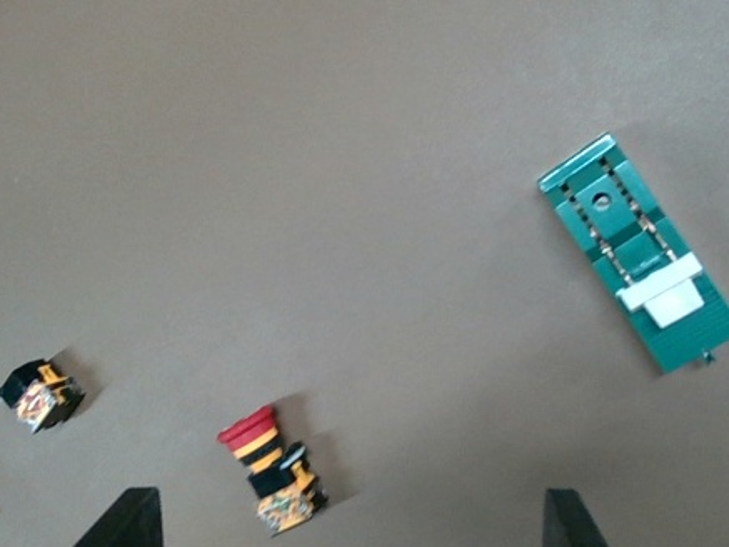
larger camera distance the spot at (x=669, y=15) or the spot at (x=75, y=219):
The spot at (x=75, y=219)
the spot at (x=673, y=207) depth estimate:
32.8 centimetres
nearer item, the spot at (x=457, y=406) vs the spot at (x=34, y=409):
The spot at (x=457, y=406)
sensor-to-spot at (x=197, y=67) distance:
42.7 centimetres
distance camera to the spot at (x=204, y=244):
43.6 centimetres
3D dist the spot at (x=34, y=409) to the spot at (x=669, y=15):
47.2 centimetres
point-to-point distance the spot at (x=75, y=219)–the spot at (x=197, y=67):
14.4 centimetres
